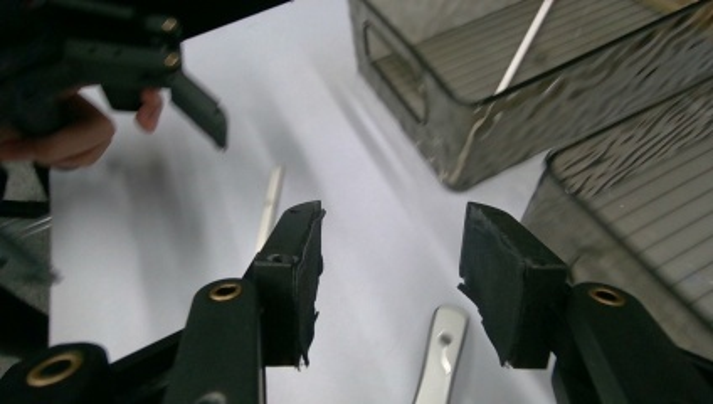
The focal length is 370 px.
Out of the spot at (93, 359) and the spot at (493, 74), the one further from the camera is the spot at (493, 74).
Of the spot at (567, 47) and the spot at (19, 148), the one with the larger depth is the spot at (567, 47).
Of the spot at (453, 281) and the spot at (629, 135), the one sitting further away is the spot at (453, 281).
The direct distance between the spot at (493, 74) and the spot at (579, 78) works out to 10.2 cm.
